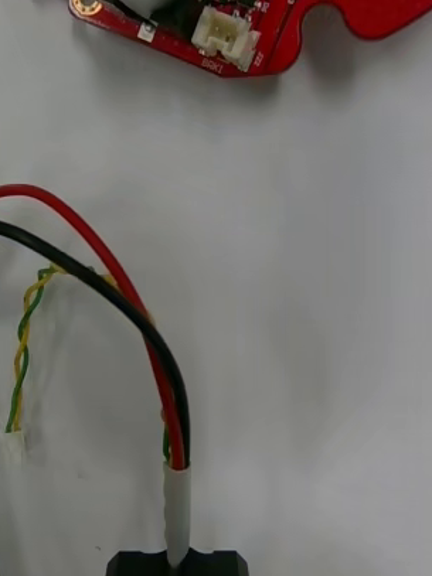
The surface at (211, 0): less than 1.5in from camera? No.
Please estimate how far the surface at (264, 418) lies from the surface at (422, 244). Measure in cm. 4.6cm.
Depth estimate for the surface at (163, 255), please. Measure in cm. 11.0cm.
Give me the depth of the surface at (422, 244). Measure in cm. 10.6cm.
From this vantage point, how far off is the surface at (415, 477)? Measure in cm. 11.7cm.
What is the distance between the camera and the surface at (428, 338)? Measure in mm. 110mm.
